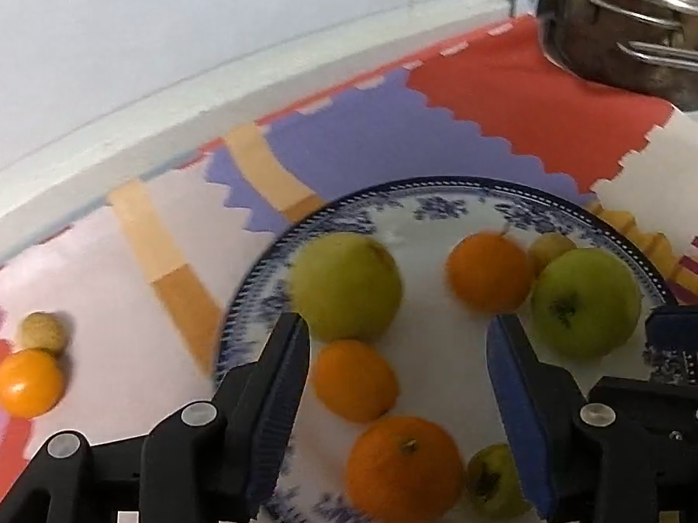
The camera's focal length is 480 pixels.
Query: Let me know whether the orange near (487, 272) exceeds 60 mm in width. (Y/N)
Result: N
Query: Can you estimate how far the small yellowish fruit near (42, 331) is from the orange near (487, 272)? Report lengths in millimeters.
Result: approximately 220 mm
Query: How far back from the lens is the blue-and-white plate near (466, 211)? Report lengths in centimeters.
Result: approximately 26.4 cm
